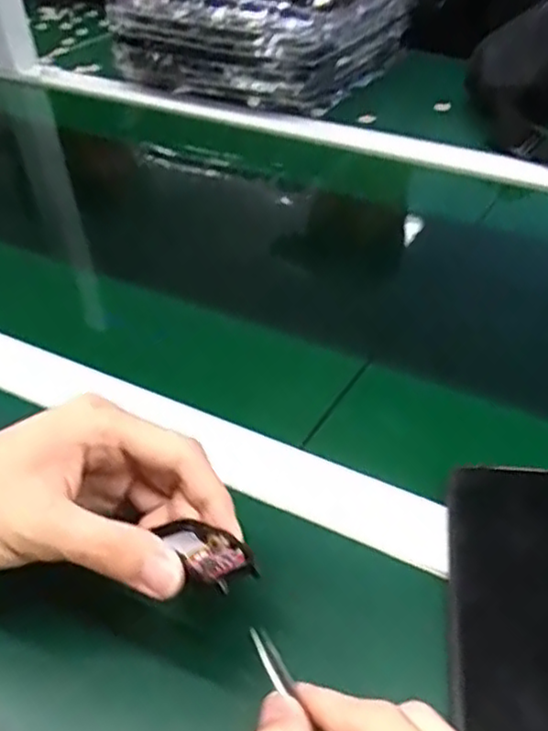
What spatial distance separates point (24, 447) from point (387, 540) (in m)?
0.18

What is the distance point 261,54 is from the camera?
2.521 ft

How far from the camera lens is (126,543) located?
0.27 metres

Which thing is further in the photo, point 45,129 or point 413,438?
point 45,129

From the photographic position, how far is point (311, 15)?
78.1cm

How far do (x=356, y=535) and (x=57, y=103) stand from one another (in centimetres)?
76.0

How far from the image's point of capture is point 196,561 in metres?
0.28

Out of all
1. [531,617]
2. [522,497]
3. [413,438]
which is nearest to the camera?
[531,617]

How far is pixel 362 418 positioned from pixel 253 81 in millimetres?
516

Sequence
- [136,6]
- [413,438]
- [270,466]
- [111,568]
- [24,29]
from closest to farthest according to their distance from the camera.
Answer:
[111,568]
[270,466]
[413,438]
[136,6]
[24,29]

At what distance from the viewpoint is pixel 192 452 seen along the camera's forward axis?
308mm

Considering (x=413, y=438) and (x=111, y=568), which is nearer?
(x=111, y=568)

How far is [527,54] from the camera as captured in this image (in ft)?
2.30

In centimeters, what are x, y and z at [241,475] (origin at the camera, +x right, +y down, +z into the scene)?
(-1.8, 6.2, 38.3)

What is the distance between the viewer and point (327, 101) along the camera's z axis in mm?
790

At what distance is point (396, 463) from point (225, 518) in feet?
0.51

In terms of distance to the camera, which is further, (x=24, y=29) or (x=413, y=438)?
(x=24, y=29)

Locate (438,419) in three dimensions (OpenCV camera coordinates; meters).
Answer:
(0.105, 0.035, 0.435)

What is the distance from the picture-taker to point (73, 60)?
3.133ft

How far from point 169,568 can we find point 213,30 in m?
0.69

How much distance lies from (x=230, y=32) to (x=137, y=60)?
0.467 feet

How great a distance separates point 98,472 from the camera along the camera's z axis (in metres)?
0.32

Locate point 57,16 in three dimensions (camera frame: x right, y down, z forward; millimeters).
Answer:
(-311, -501, 1087)
